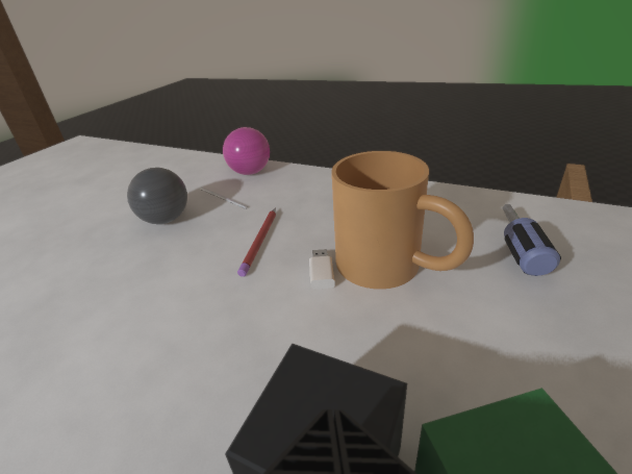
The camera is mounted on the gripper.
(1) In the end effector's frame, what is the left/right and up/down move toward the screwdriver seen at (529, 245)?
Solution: Shift 149 millimetres right and 42 millimetres up.
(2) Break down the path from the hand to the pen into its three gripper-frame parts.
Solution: You'd move 50 millimetres left, 34 millimetres up and 202 millimetres forward.
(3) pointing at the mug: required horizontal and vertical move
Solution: Move 46 millimetres right and 61 millimetres up.
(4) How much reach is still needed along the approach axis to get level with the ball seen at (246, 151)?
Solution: About 311 millimetres, forward only.
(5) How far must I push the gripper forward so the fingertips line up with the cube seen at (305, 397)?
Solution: Close to 26 millimetres.
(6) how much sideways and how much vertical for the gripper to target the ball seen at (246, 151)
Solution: Move 75 millimetres left and 126 millimetres up.
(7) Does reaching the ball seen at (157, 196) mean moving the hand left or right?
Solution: Should be left.
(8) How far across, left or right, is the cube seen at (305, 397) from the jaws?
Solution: 9 millimetres left, roughly.
